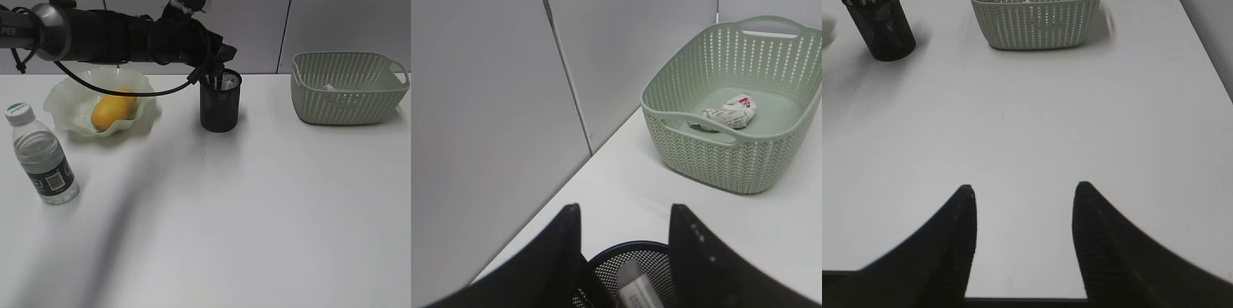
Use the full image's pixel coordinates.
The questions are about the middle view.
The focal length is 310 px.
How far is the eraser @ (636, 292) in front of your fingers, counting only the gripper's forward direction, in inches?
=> 1.7 in
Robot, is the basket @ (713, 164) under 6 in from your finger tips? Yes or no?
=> No
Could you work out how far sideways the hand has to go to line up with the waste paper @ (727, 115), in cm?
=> Right by 13.4 cm
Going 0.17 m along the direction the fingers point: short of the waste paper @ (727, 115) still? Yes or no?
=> Yes
